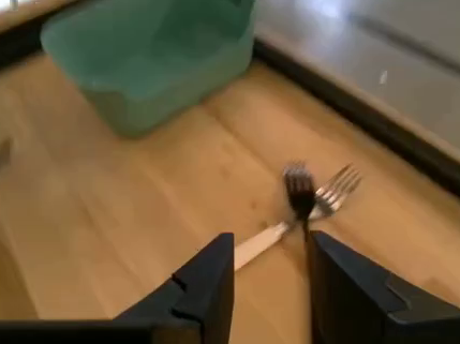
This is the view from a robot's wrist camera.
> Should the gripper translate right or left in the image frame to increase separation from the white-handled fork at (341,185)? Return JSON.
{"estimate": "left"}
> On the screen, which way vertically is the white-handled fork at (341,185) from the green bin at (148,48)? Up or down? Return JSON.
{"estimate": "down"}
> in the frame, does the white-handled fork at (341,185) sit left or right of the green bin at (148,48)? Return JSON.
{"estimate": "right"}
